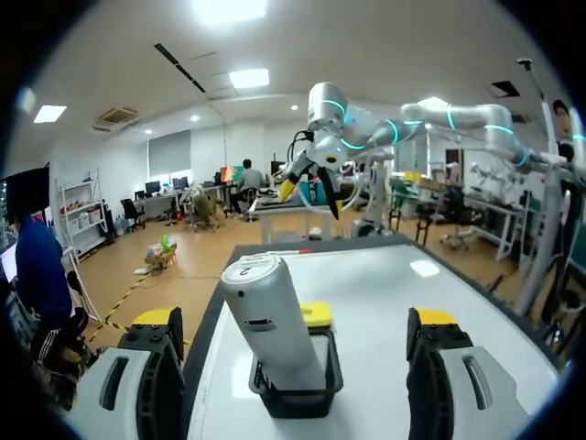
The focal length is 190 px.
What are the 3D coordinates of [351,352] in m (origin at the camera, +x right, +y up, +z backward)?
(0.082, -0.192, -0.244)

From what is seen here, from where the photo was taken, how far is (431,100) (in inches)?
101.40

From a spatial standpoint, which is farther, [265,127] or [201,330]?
[265,127]

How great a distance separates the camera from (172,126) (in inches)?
141.79

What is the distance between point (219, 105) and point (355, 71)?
2707 millimetres

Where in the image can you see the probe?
(270, 321)

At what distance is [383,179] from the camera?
2.079 meters

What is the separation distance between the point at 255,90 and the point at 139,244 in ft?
11.903

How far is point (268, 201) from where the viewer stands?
5.193ft

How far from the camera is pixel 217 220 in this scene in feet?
11.969

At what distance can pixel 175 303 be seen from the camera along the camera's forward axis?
4.601ft

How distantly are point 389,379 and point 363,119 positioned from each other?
0.592m

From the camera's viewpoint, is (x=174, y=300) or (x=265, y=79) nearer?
(x=174, y=300)

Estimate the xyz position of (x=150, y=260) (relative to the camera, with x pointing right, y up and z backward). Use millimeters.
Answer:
(-1816, -416, -1865)

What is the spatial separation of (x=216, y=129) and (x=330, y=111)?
16.367 feet

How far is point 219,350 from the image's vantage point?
0.807ft

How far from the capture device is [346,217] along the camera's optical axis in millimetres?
3892

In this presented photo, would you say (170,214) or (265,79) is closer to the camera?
(265,79)
